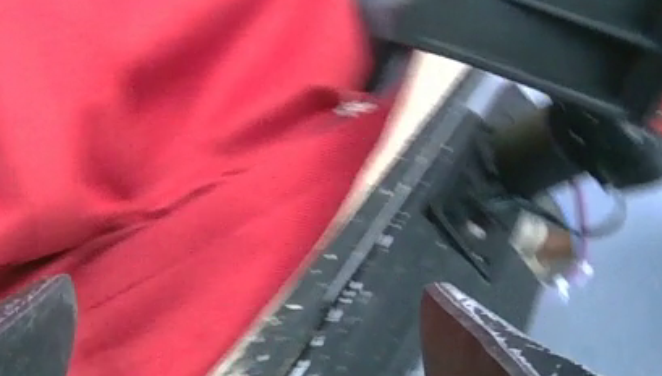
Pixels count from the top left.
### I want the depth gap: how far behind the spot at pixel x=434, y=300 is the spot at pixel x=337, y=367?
22.7 cm

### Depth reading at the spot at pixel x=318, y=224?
27.5 cm

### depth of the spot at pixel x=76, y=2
23.5 cm

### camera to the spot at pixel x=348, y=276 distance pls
39.8 cm

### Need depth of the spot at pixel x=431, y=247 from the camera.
45.3 cm

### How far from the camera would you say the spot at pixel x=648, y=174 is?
45.0 cm

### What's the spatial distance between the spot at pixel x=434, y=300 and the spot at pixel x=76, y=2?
16.9 cm

